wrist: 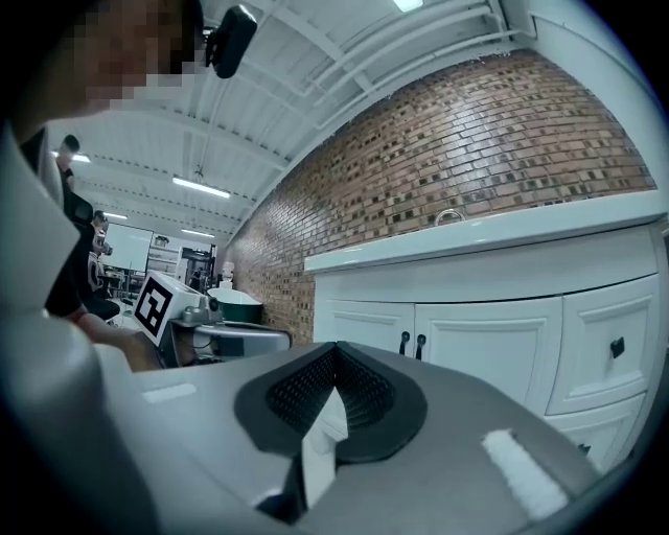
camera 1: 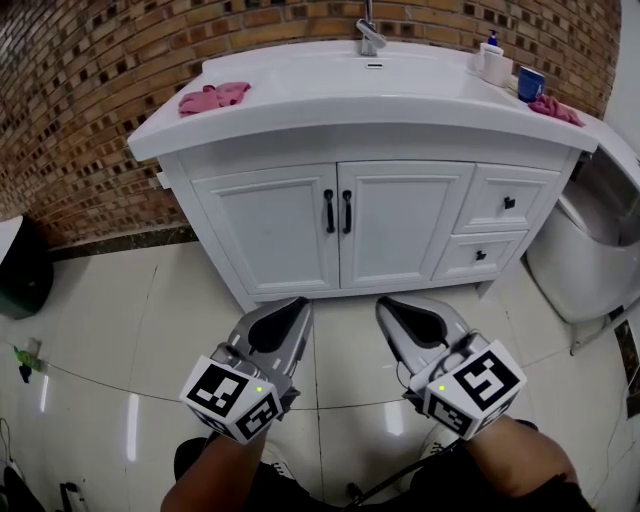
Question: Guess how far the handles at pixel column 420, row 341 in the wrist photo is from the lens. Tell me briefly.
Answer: 0.29 m.

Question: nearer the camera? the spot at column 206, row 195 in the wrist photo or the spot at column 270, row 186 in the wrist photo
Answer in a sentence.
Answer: The spot at column 270, row 186 in the wrist photo is closer to the camera.

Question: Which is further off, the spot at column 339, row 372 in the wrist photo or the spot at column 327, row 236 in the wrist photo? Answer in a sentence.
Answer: My answer is the spot at column 327, row 236 in the wrist photo.

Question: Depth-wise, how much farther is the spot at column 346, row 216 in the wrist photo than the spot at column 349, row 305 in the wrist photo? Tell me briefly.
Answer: Approximately 0.73 m.

